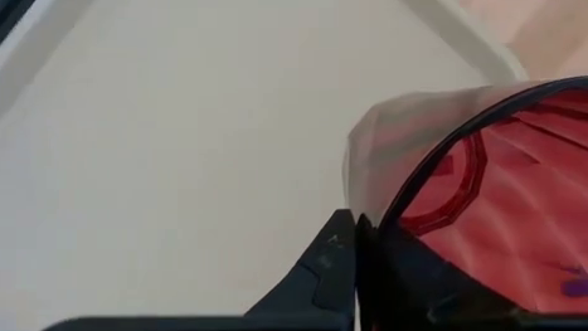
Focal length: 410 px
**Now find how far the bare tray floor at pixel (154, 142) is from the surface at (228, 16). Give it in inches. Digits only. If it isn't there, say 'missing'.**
4.7

